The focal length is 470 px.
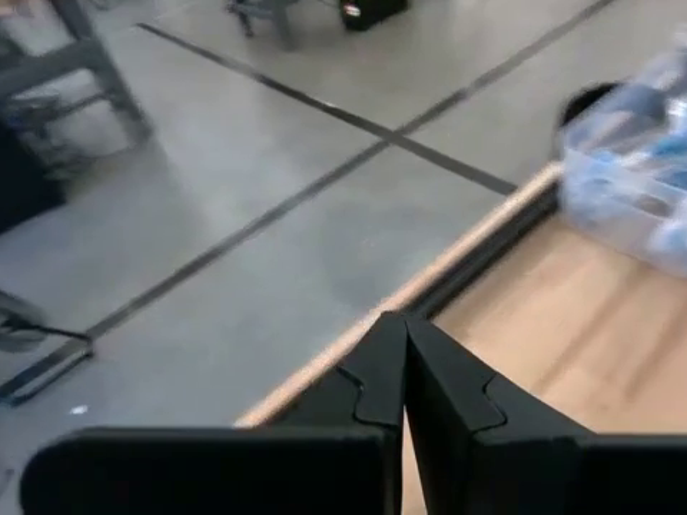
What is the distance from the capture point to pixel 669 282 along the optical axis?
1.133ft

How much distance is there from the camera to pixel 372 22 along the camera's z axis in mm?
3317

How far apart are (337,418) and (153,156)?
110.56 inches

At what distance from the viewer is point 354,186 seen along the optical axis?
6.569ft

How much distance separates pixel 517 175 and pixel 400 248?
59.1cm

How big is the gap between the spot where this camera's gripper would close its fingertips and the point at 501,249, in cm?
31.4

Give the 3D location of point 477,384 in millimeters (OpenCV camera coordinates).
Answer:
(21, 19, 70)

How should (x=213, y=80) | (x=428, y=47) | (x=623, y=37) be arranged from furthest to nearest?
(x=213, y=80), (x=428, y=47), (x=623, y=37)

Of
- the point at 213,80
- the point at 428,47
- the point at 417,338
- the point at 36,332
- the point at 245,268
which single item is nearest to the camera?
the point at 417,338

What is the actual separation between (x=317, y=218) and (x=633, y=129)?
1.516m

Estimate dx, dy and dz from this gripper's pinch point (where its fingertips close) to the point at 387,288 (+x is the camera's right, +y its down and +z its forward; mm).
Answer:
(133, 83, 1443)

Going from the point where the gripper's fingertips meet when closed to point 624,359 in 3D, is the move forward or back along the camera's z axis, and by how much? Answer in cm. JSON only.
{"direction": "forward", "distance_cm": 20.2}

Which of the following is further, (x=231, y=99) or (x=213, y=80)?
(x=213, y=80)

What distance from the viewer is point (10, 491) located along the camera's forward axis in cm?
130.7

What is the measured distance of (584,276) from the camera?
366mm

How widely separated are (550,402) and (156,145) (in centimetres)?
278.5

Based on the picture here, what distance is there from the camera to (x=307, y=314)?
5.084 ft

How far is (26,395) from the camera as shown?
1.522 meters

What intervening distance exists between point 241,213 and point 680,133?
1815mm

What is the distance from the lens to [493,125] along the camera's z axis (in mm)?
2126

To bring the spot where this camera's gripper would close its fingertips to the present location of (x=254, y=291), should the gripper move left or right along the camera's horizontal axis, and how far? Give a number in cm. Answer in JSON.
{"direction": "left", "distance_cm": 33.4}

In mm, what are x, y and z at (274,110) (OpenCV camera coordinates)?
(-399, -847, 2697)

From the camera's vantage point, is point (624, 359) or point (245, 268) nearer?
point (624, 359)

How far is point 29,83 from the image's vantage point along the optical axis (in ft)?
7.845

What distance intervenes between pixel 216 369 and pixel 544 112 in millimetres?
1799

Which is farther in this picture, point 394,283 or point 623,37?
point 623,37

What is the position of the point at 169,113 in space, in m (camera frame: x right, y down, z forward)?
(-1.096, -0.909, 2.966)
